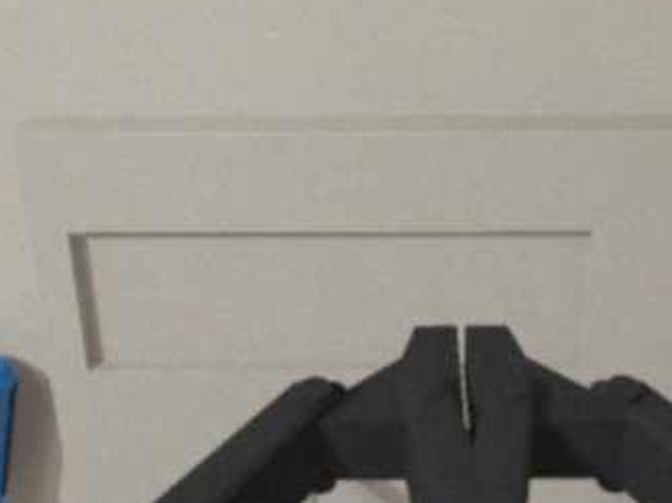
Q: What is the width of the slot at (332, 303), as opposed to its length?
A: 3.8 cm
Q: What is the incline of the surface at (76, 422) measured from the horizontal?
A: 0 degrees
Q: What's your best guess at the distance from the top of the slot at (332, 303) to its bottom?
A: 0.4 cm
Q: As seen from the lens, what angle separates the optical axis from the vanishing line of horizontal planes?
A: 65 degrees
